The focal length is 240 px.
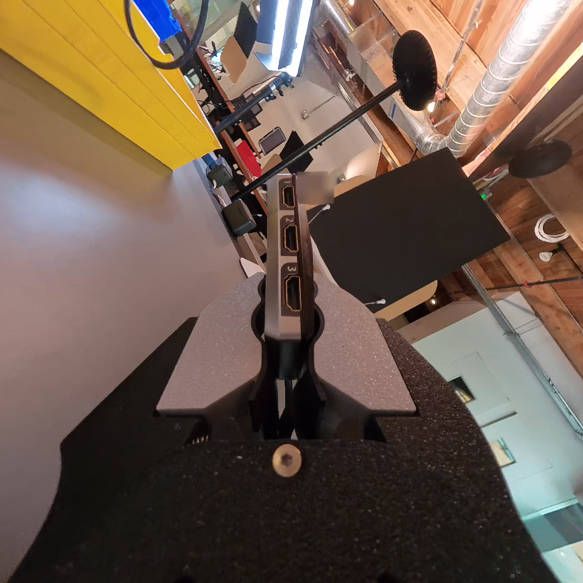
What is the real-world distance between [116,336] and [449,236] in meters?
0.67

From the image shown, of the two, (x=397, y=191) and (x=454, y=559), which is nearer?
(x=454, y=559)

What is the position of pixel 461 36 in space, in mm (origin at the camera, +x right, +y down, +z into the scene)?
(1908, -2864, 2752)

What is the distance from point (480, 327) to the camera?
4.18 m

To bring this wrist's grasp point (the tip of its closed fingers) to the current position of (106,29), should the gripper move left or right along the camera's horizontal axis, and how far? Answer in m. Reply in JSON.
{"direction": "left", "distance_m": 0.178}

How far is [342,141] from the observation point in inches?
192.36

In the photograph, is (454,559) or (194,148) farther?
(194,148)

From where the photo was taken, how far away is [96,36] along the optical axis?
9.44 inches

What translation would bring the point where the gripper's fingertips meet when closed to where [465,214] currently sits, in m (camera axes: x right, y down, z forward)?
(0.427, -0.181, 0.454)

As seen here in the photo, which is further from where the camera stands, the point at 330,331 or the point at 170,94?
the point at 170,94

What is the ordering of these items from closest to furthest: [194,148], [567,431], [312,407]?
[312,407] → [194,148] → [567,431]

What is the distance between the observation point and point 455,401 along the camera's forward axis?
6.6 cm

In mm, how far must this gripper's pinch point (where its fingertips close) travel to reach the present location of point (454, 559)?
121

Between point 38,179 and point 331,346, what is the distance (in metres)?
0.26

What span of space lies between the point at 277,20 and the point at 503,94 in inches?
83.66

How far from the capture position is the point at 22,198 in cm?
17.3

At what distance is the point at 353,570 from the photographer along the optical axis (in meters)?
0.04

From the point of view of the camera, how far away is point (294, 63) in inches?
30.61

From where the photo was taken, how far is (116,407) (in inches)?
2.48

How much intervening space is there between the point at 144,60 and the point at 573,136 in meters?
3.68

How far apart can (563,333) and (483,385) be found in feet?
4.42

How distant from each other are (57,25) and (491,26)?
392.3cm

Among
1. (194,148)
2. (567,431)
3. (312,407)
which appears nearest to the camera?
(312,407)

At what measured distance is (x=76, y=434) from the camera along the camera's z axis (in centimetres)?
12.7

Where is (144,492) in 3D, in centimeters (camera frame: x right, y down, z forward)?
(-2.7, 3.7, 4.5)

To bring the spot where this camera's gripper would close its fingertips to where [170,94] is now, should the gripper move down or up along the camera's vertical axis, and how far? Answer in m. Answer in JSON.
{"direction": "up", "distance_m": 0.251}

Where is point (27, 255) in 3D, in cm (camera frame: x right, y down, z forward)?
(-16.9, -2.3, 15.7)
